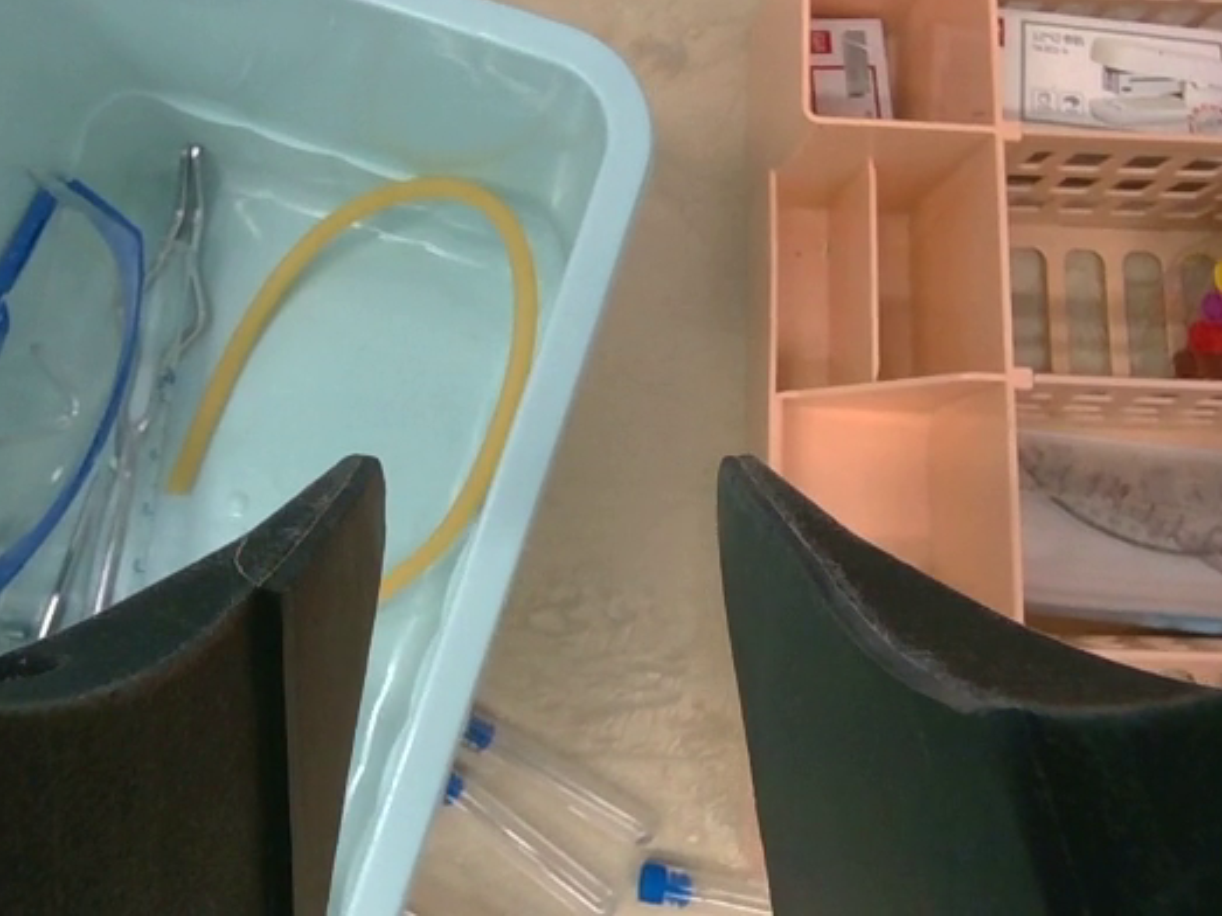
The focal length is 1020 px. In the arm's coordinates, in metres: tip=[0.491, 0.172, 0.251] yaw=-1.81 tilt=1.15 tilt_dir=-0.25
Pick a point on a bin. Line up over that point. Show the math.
Bin: at (64, 26)
Where the gripper would land: (545, 568)
Offset right in the picture ~ -0.152 m
Offset up in the picture ~ 0.160 m
Picture right, in the arm's axes = (cos(yaw), sin(yaw)) = (cos(-1.81), sin(-1.81)) = (-0.237, -0.972)
Picture up, in the arm's axes = (-sin(yaw), cos(yaw)) = (0.972, -0.237)
Move = offset right * picture right + offset up * picture up = -0.152 * (-0.237, -0.972) + 0.160 * (0.972, -0.237) = (0.192, 0.110) m
Goal = tip + move = (0.491, 0.172) + (0.192, 0.110) = (0.683, 0.282) m
Length of the move = sqrt(0.192**2 + 0.110**2) = 0.221 m
Lined up to begin with (within 0.02 m)? 0.221 >= 0.02, so no
